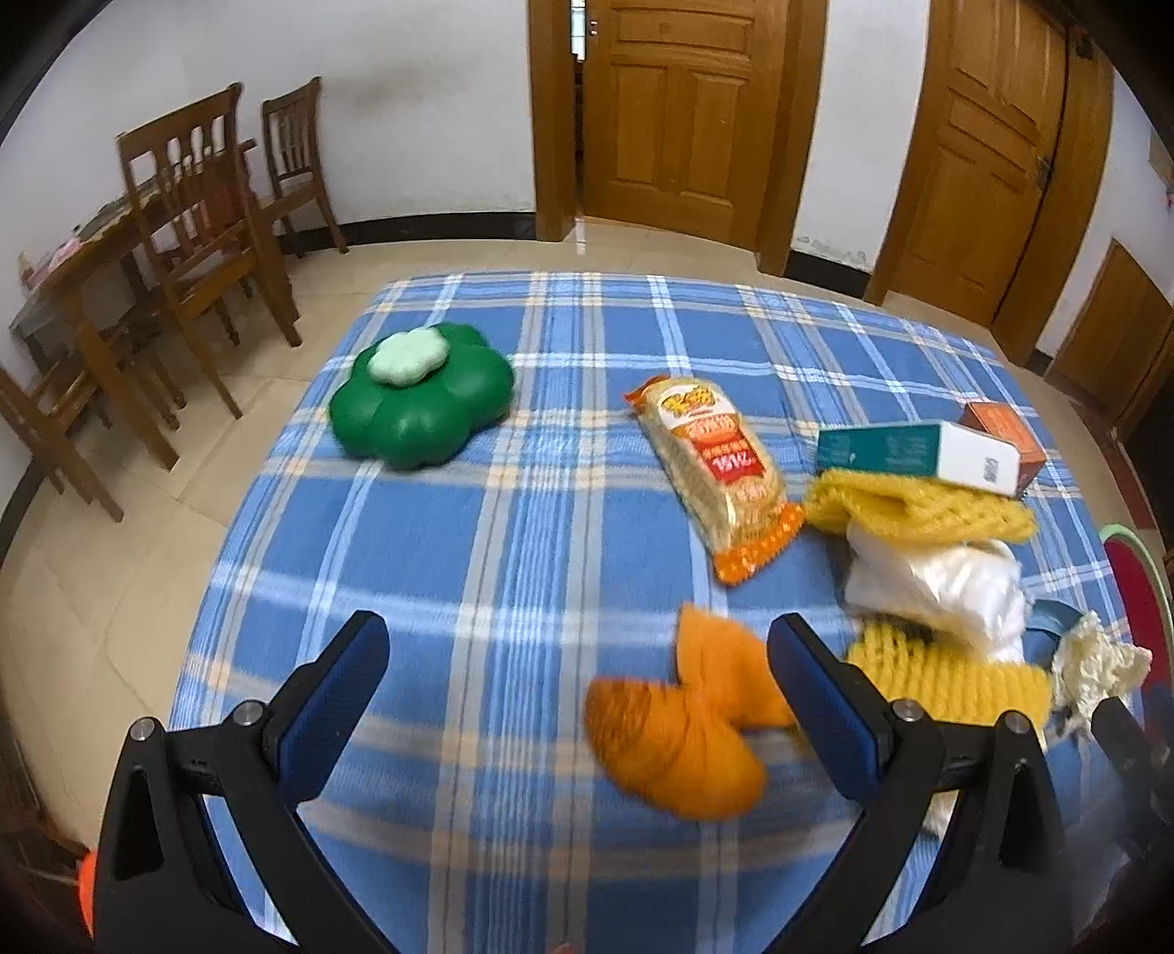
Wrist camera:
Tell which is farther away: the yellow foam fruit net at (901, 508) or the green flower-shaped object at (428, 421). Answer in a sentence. My answer is the green flower-shaped object.
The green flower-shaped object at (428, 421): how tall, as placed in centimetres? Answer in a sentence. It's 2.7 cm tall.
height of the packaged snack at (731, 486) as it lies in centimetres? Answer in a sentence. Its top is 2.2 cm up.
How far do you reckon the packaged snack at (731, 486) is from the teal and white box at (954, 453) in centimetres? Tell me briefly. About 8.6 cm apart.
